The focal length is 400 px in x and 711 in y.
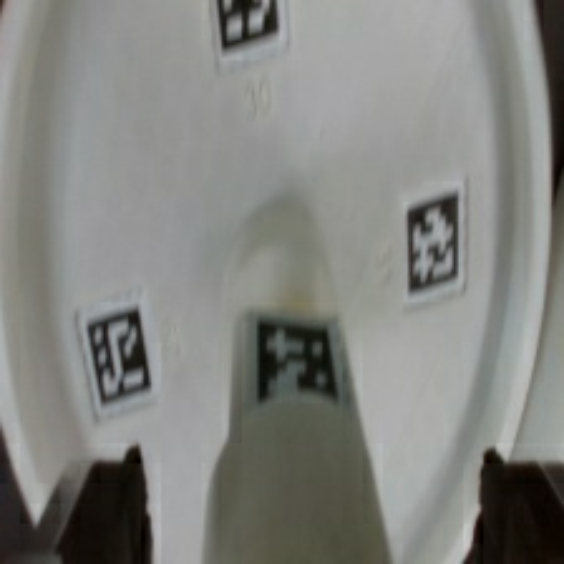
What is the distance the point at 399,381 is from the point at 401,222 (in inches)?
1.52

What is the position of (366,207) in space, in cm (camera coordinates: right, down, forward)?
(3.1, -1.5, 15.2)

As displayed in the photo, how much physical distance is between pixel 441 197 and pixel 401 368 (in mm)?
42

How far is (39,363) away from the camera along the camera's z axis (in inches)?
5.68

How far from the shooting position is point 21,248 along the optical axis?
0.135 metres

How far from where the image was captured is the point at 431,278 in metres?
0.159

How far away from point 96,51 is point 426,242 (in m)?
0.125

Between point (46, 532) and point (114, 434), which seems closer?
point (46, 532)

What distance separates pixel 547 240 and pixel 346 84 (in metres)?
0.087

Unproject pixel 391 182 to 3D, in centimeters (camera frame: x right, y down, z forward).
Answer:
(4.0, -2.0, 15.1)

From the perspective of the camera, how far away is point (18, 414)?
0.459ft

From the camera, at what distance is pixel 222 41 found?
0.445 ft

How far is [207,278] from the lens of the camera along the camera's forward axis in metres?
0.150

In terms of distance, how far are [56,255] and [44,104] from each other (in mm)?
29

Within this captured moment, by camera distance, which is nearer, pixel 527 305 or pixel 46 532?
pixel 46 532

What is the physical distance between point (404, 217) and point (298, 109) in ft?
0.156

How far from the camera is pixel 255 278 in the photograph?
0.150 meters

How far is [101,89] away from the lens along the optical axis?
13.4cm

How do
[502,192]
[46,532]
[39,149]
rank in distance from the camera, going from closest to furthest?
[46,532] < [39,149] < [502,192]

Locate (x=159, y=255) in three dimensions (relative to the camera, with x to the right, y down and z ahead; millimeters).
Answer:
(-46, -5, 146)

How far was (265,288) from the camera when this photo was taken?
0.492 feet

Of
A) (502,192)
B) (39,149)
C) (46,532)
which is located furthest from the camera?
(502,192)

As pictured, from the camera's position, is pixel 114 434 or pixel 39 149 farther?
pixel 114 434
